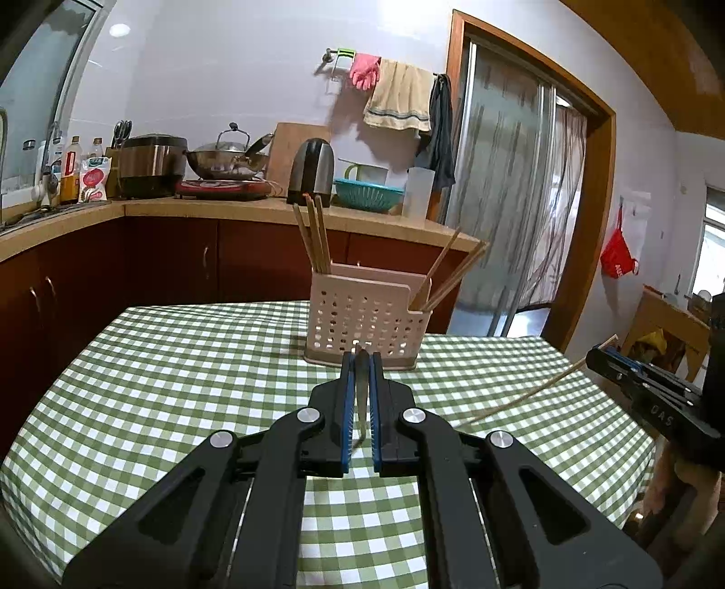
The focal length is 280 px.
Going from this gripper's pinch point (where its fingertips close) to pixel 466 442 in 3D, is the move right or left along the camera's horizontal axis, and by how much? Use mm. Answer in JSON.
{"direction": "right", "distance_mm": 31}

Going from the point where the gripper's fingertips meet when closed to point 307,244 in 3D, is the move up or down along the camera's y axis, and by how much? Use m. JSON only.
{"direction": "up", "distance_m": 0.095}

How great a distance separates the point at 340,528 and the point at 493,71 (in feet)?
7.04

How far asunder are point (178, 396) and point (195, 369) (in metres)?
0.06

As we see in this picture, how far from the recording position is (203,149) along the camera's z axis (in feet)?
2.35

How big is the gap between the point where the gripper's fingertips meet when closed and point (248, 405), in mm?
244

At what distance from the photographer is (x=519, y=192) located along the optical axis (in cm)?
157.3

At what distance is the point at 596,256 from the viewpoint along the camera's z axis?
1502 millimetres

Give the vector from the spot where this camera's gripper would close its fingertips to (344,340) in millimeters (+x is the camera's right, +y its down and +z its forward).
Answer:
(-26, 35, 277)

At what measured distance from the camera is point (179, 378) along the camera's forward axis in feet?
1.01

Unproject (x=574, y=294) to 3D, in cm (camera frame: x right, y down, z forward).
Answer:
(162.1, 1.5, 168.4)

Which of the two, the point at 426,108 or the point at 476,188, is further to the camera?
the point at 476,188

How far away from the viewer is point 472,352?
20.68 inches

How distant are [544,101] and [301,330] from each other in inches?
78.96

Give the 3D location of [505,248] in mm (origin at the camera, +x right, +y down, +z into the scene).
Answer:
(970, -296, 1706)

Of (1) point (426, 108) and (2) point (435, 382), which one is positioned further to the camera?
(1) point (426, 108)

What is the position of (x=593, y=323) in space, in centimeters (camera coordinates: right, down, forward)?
(191.1, 25.6, 171.7)

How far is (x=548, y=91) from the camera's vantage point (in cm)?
117.9

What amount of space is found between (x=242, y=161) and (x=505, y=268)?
1.70 m

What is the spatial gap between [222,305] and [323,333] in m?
0.31

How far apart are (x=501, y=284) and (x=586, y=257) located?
76.4 cm

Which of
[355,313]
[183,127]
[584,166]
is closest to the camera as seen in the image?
[355,313]

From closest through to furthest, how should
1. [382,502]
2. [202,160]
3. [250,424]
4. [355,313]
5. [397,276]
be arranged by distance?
[382,502], [250,424], [355,313], [397,276], [202,160]

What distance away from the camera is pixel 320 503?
0.20 meters

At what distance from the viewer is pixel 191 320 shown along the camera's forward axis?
1.465 ft

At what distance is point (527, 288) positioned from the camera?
187.5 cm

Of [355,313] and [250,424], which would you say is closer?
[250,424]
